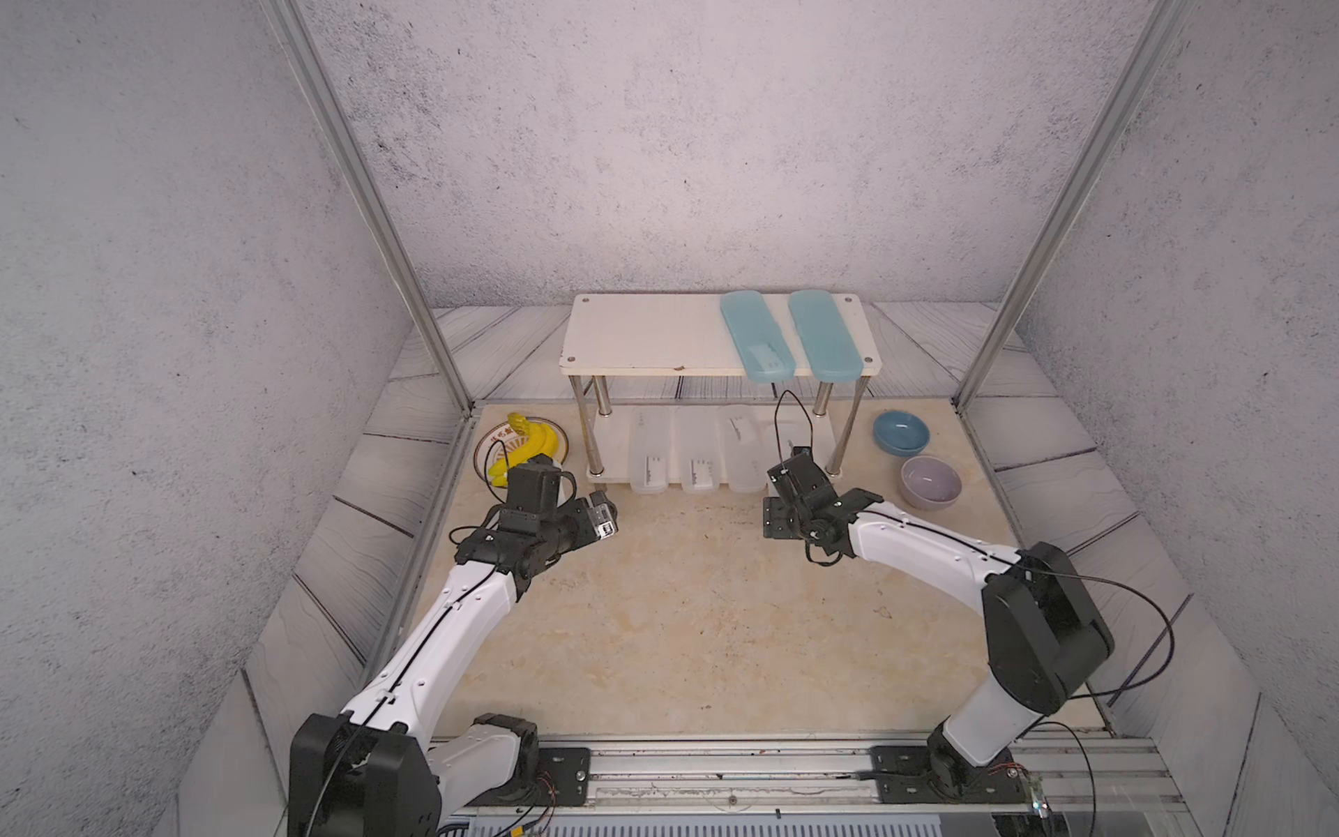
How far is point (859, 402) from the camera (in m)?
0.889
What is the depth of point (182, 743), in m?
0.573
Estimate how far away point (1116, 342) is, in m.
0.834
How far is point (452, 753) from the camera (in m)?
0.540
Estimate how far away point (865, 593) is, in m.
0.937
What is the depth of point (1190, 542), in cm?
71.4
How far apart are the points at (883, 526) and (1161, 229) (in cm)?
62.0
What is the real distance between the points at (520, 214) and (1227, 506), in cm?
112.4
